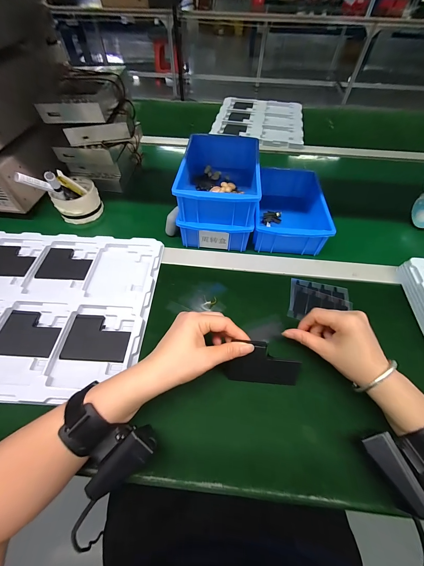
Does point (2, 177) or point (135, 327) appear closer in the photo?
point (135, 327)

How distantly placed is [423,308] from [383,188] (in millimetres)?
343

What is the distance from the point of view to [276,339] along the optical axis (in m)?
0.339

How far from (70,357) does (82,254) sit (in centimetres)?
18.7

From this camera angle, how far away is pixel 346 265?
0.417 m

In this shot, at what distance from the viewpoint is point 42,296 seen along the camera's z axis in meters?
0.368

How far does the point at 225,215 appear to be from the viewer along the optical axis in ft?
1.223

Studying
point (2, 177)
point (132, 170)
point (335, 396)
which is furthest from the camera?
point (132, 170)

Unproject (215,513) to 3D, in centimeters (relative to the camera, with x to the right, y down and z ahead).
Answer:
(0.6, 33.9, 34.1)

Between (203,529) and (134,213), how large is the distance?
0.616 meters

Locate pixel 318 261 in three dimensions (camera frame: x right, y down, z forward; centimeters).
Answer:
(19.9, -3.9, 43.3)

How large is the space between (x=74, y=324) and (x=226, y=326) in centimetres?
23.1

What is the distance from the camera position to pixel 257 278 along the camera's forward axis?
410 mm

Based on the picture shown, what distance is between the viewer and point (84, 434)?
8.45 inches

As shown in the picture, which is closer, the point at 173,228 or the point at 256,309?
the point at 256,309

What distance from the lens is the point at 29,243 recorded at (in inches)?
17.05

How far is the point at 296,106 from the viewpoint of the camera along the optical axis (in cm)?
83.5

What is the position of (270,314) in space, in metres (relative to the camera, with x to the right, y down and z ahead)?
(0.092, 0.050, 0.365)

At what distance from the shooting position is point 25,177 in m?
0.385

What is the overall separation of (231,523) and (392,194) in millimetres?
711

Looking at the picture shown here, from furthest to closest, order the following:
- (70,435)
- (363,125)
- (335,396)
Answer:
(363,125) > (335,396) > (70,435)

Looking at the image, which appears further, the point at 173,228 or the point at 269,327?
the point at 173,228

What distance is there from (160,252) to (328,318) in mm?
291
